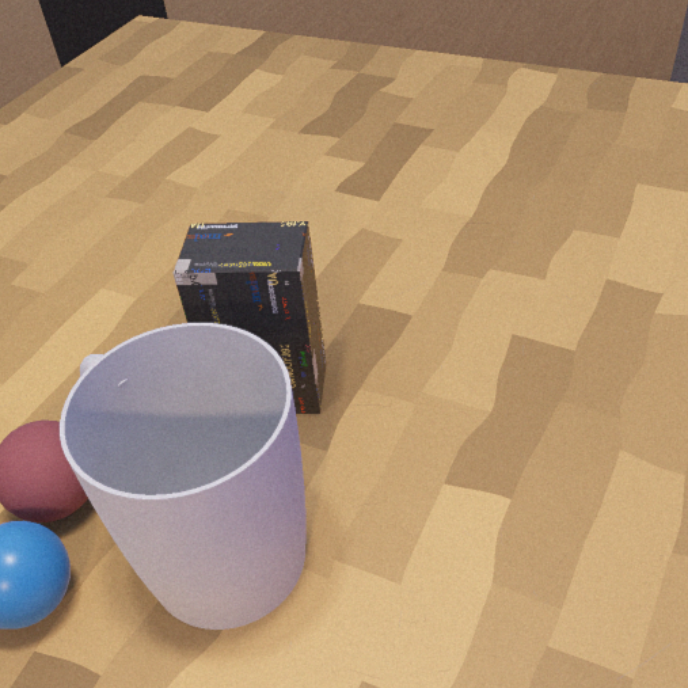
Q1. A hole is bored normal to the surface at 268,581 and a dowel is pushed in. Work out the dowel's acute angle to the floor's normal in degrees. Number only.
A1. 85

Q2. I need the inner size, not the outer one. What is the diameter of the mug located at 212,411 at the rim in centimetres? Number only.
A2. 7

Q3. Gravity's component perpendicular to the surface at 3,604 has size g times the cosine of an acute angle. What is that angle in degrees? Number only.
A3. 64

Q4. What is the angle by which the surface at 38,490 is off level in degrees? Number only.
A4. 61

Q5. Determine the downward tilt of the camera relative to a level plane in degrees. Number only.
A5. 44

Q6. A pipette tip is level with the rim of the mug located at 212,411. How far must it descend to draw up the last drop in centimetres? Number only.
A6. 9

